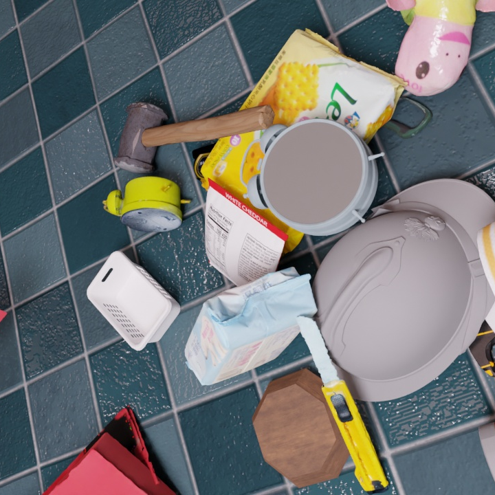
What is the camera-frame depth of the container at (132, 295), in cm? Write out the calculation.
Edge pixels: (99, 269), (164, 334)
True size parallel to the image plane ≈ 12.4 cm
Size in pixels = √((164 - 99)² + (334 - 269)²) = 92 px
Focal length ≈ 630 px
Distance = focal length × true size / size in pixels = 630 × 12.4 / 92 = 84.9 cm
